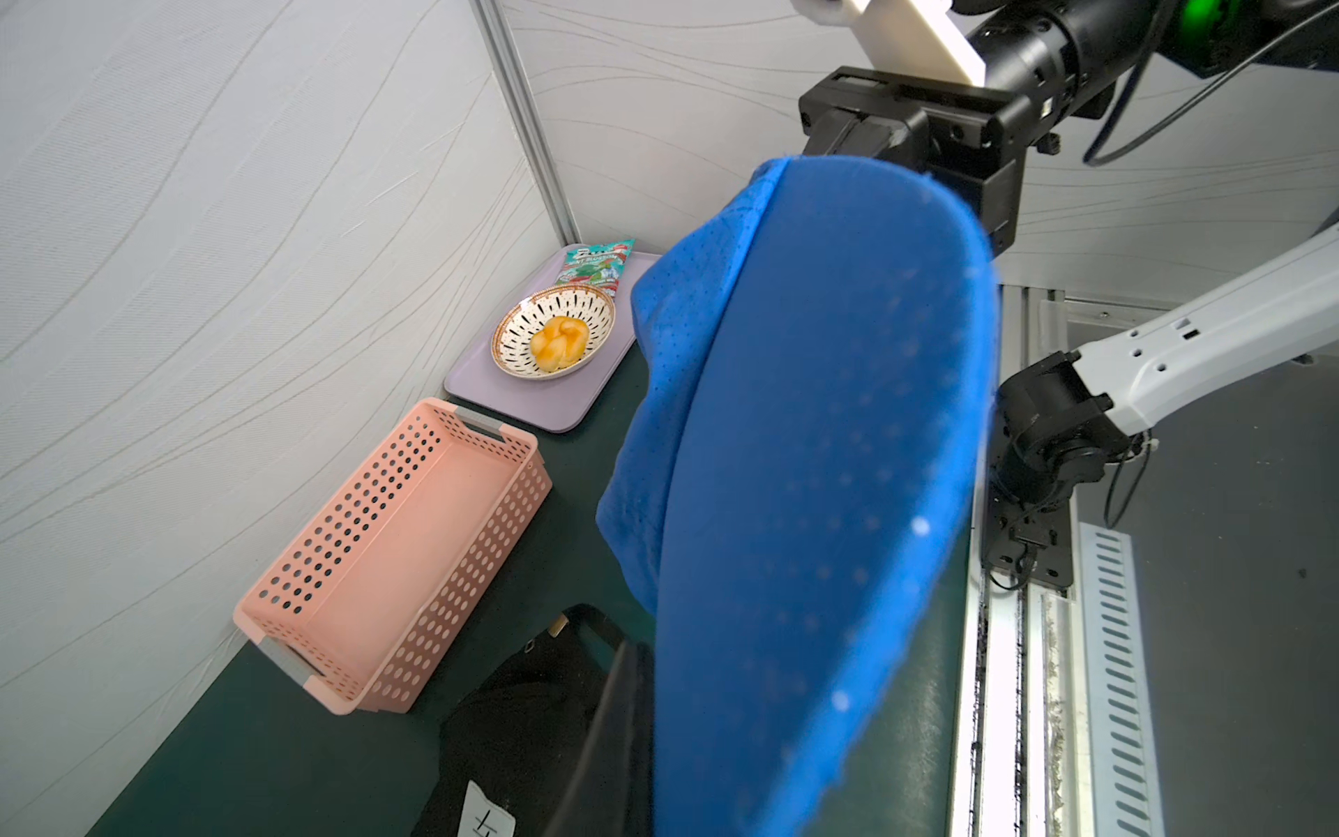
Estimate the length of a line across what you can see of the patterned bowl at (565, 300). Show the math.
Actual size ≈ 19.1 cm
Edge pixels: (510, 374), (596, 289)
Size in pixels = √((596 - 510)² + (374 - 289)²) = 121 px
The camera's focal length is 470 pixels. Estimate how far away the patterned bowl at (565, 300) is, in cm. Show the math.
Distance from the camera = focal length × actual size / size in pixels = 470 × 19.1 / 121 = 74.2 cm
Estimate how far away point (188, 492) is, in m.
0.485
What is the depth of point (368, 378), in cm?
64.0
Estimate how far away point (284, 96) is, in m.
0.494
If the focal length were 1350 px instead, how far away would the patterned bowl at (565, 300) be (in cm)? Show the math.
Distance from the camera = focal length × actual size / size in pixels = 1350 × 19.1 / 121 = 213.1 cm
